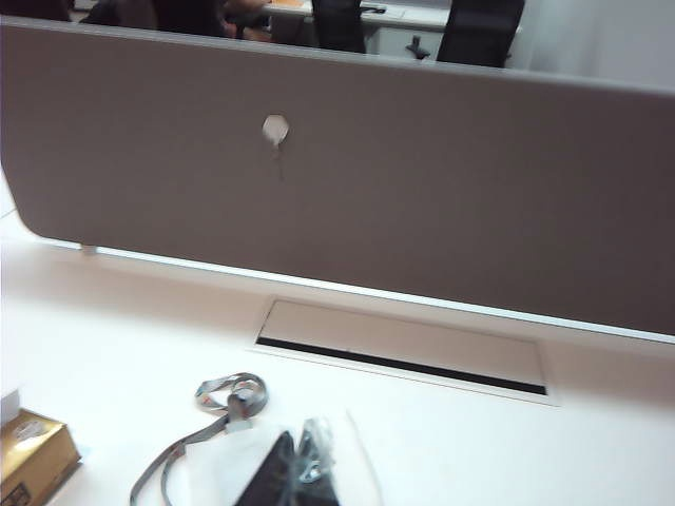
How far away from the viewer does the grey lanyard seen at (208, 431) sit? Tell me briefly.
About 50.2 centimetres.
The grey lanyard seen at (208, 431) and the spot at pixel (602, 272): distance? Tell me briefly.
Roughly 51.9 centimetres.
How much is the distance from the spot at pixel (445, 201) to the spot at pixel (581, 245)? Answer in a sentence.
I get 18.0 centimetres.
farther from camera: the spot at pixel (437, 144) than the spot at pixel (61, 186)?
No.
